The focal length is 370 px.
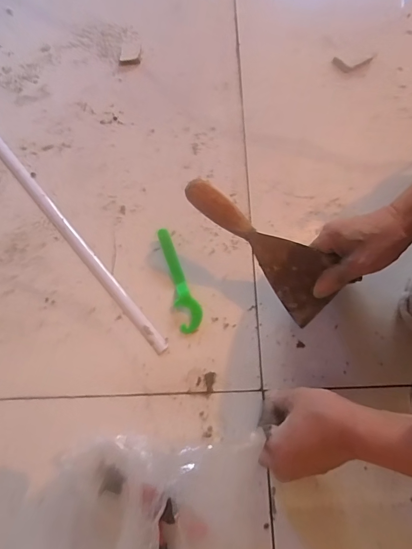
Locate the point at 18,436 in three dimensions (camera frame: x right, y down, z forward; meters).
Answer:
(-0.225, 0.195, 0.447)

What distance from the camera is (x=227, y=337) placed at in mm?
471

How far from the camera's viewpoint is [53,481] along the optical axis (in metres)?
0.426

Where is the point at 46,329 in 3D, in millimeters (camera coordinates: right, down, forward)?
(-204, 70, 474)

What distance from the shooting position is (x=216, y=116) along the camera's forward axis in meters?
0.536

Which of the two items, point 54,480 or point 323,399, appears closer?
point 323,399

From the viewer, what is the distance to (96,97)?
541 mm

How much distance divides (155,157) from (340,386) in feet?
1.283

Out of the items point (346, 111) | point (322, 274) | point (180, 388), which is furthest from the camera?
point (346, 111)

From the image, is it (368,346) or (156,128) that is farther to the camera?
(156,128)

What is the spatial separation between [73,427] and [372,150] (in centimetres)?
53.5

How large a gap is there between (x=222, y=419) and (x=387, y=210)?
0.301 metres

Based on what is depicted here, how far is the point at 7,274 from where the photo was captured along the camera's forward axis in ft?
1.612

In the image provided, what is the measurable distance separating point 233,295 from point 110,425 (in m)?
0.218

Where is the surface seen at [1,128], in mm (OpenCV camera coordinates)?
(-296, -211, 532)

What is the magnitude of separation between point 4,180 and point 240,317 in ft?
1.242

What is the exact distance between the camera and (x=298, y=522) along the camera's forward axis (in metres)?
0.422

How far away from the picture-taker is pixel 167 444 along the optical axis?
44.1 cm

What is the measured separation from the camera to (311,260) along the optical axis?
0.418m

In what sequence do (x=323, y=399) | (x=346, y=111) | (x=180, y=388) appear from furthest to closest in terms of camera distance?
(x=346, y=111)
(x=180, y=388)
(x=323, y=399)

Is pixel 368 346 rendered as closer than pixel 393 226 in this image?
No

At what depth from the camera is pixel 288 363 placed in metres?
0.463
